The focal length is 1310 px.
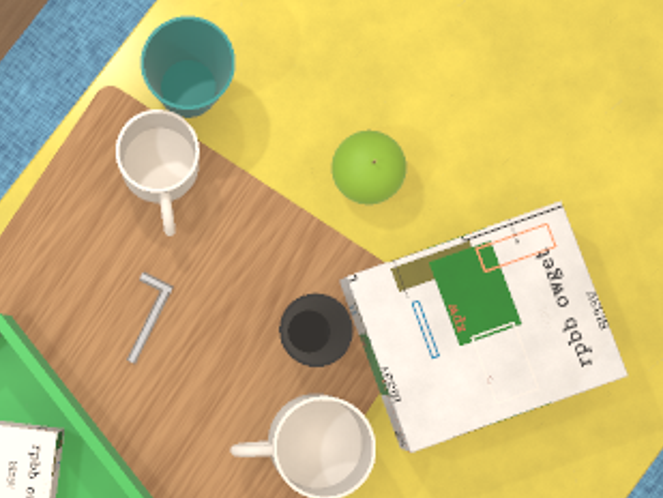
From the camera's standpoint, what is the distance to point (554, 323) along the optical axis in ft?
3.962

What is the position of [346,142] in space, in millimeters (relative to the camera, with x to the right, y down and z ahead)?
(13, -98, 1219)

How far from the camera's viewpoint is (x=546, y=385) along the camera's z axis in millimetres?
1202

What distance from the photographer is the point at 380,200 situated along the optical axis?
1225mm

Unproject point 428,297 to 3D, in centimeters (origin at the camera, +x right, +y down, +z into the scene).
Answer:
(8.5, 4.3, 119.8)

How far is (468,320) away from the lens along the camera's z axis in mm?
1200

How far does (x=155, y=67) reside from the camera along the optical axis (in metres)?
1.204

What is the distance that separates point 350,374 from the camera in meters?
1.247

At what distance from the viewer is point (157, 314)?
1.225 m

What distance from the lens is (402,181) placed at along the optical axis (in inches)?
48.21
